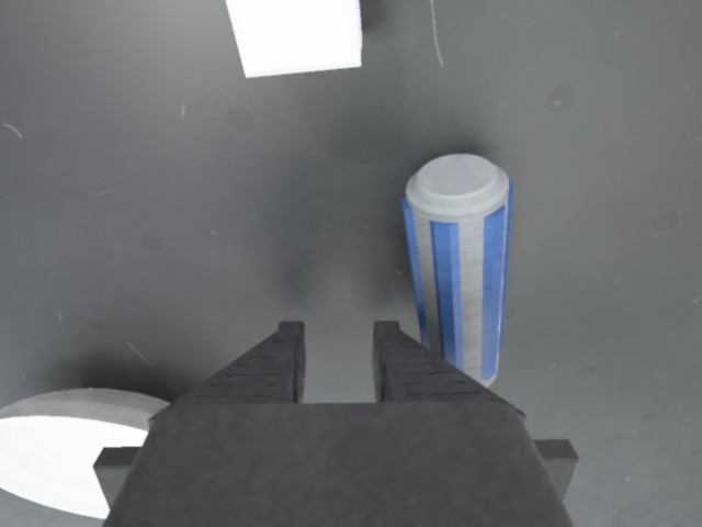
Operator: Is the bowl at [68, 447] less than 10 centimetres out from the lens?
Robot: no
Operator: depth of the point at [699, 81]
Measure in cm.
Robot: It's about 9.4 centimetres away.
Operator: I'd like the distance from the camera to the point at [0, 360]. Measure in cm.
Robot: Roughly 17.8 centimetres.
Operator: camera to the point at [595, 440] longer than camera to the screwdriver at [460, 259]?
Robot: yes
